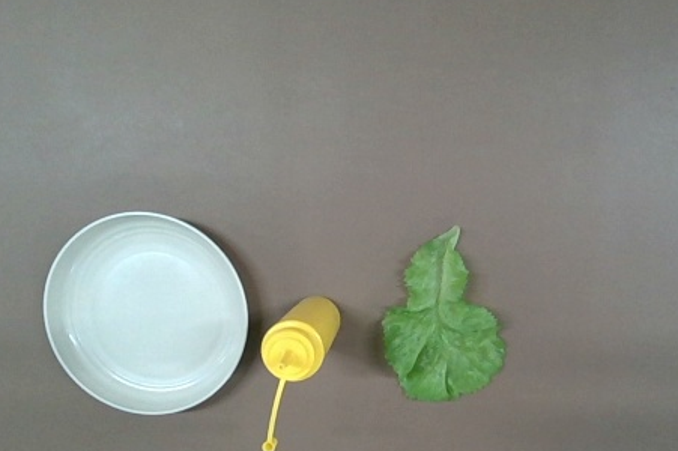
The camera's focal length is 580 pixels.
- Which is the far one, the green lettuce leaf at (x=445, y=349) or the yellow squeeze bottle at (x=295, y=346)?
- The green lettuce leaf.
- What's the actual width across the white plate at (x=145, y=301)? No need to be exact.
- 198 millimetres.
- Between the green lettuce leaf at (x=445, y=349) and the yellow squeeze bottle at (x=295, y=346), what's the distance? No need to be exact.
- 185 millimetres.
